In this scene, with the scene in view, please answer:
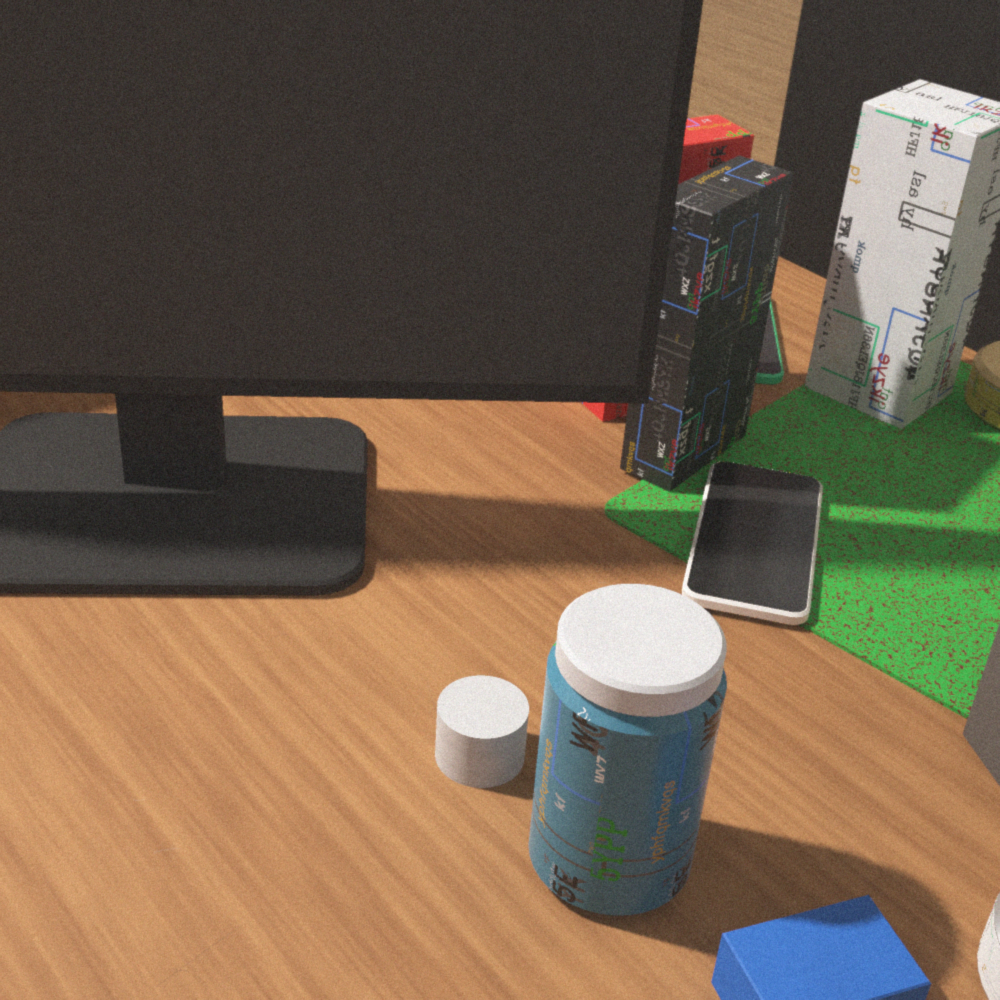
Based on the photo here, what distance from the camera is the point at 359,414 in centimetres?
90.3

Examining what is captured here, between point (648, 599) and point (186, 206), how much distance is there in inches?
12.59

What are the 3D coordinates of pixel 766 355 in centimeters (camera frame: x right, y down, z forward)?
(18.6, -10.1, 98.5)

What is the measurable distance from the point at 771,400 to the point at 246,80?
43.3cm

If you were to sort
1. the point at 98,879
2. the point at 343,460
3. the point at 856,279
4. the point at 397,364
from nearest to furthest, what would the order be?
the point at 98,879 < the point at 397,364 < the point at 343,460 < the point at 856,279

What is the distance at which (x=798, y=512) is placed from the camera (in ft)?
2.69

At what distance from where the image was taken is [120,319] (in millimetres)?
736

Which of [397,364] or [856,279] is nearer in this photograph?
[397,364]

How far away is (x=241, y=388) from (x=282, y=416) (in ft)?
0.37

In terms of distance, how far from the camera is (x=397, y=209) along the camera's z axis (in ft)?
2.33

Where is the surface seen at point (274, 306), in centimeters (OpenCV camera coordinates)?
(-11.8, -10.1, 73.7)

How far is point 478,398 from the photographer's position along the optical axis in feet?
2.55

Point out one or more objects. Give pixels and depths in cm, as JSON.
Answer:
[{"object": "jar", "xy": [626, 747], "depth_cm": 52.5}, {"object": "cylinder", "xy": [481, 731], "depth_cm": 62.6}]

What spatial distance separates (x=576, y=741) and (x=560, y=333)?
0.940 feet

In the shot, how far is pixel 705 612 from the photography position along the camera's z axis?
551 millimetres

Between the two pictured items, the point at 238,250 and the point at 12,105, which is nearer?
the point at 12,105

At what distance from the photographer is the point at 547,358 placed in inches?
30.12

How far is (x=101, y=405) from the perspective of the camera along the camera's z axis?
0.89m
